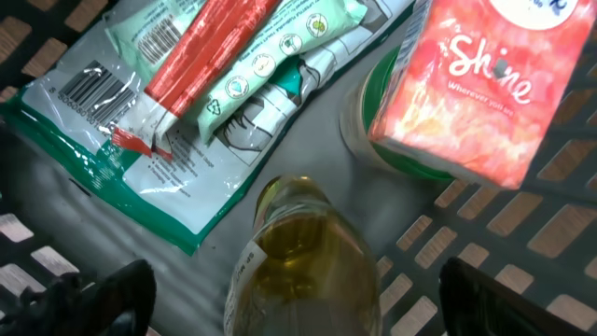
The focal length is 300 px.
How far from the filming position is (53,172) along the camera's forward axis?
19.2 cm

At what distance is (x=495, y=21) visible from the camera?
0.093m

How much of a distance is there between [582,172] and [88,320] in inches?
7.43

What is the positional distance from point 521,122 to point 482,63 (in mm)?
23

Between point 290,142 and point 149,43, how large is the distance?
0.100 m

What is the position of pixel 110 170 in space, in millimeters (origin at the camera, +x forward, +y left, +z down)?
(180, 113, 1)

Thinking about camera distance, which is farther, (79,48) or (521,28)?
(79,48)

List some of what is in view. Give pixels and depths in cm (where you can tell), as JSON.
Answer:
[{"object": "barcode", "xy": [94, 89], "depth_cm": 17.6}, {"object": "red-striped packet", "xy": [201, 56], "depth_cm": 15.7}, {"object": "green-rimmed tub", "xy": [358, 127], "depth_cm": 15.3}, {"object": "green-and-white pouch", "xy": [141, 159]}]

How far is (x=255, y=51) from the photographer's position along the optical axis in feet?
0.543

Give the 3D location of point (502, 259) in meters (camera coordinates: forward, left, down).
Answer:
(0.134, -0.091, 0.041)

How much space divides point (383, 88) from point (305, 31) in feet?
0.240

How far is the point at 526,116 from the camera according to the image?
96mm

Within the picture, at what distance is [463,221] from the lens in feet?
0.550

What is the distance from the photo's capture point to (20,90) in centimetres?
17.1

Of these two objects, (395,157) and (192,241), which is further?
(192,241)

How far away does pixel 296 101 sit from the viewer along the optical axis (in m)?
0.186

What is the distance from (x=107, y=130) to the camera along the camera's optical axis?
0.587ft

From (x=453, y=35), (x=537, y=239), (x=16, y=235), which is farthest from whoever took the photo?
(x=16, y=235)
